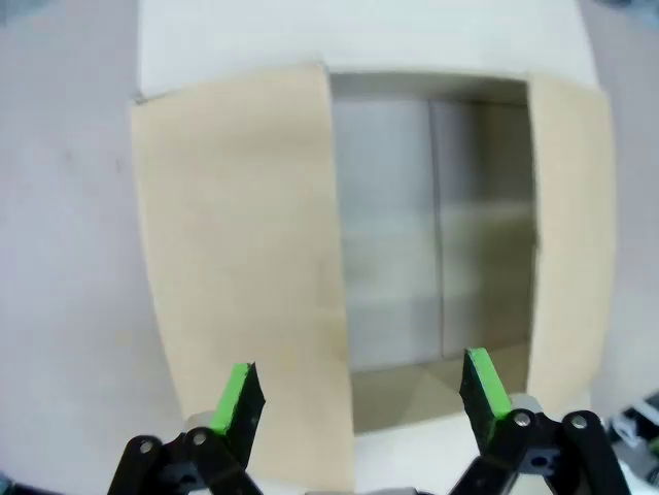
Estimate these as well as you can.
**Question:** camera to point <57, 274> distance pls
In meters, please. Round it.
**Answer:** 0.28 m

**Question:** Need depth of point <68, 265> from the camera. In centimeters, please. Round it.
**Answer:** 28 cm

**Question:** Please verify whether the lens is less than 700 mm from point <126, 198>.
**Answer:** yes

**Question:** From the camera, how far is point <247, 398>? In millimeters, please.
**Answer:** 123 mm

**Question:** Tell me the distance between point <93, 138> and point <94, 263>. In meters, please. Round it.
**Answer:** 0.11 m

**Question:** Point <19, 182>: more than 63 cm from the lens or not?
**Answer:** no

